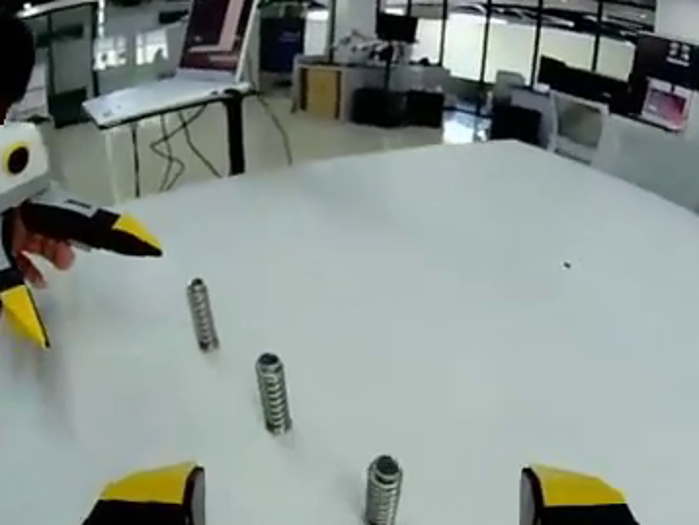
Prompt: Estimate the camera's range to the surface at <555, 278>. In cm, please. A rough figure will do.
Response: About 43 cm.

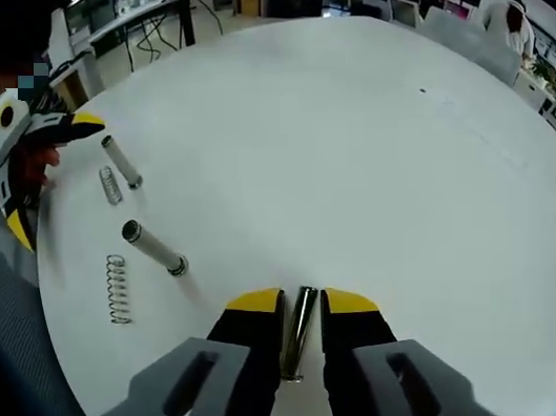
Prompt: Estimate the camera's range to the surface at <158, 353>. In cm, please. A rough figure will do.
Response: About 11 cm.

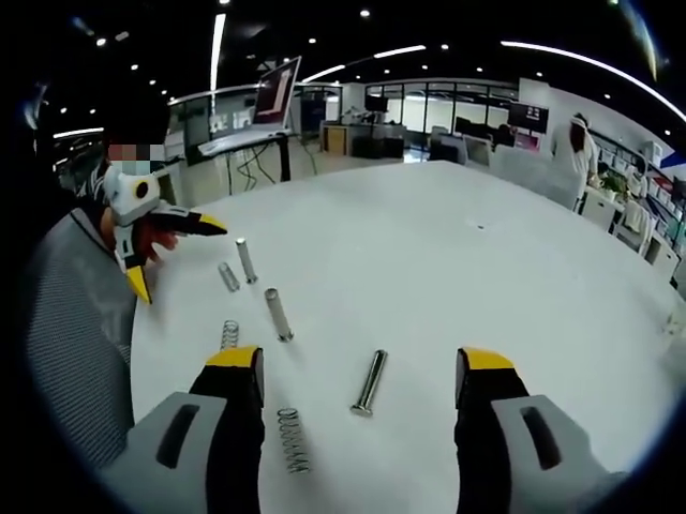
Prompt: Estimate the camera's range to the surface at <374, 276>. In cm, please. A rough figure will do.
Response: About 28 cm.

